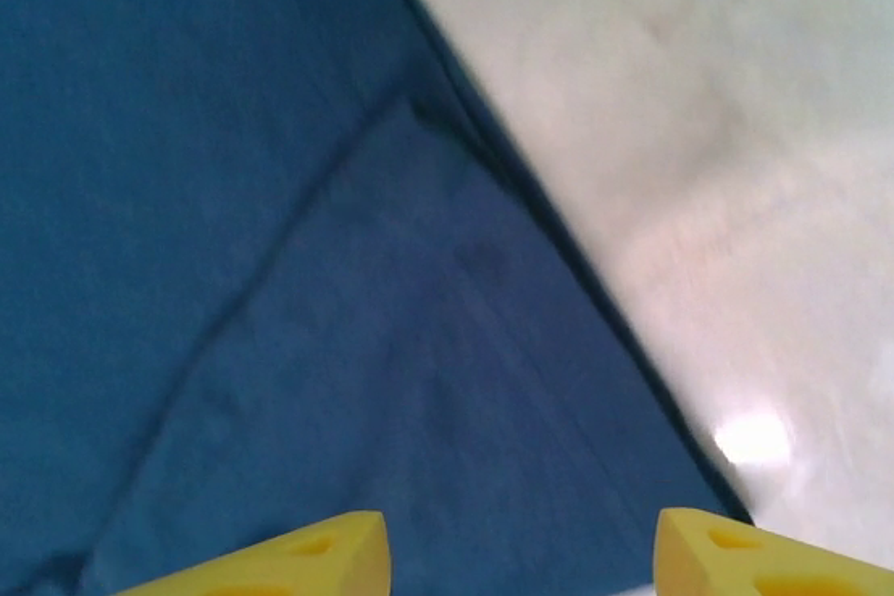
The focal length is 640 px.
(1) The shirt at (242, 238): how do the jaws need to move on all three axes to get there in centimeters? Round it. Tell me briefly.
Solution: 7 centimeters left, 2 centimeters up and 8 centimeters forward, relative to the hand.
